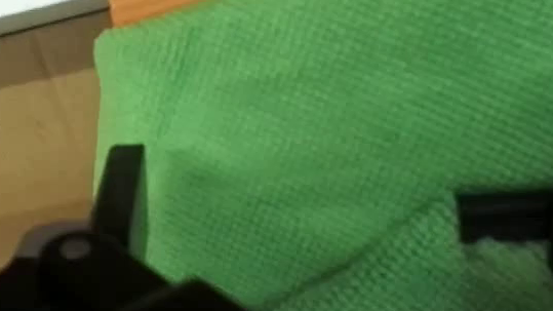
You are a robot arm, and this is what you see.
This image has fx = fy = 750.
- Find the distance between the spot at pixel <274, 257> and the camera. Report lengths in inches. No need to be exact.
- Estimated at 7 in.
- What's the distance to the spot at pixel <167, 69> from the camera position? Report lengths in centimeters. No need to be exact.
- Depth: 18 cm.
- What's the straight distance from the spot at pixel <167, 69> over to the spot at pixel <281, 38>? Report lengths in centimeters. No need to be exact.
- The distance is about 3 cm.
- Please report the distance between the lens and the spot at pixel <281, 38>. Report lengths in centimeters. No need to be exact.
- About 17 cm from the camera.
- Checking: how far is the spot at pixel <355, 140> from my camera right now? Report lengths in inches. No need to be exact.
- Around 7 in.
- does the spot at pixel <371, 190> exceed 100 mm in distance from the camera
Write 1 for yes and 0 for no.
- 1
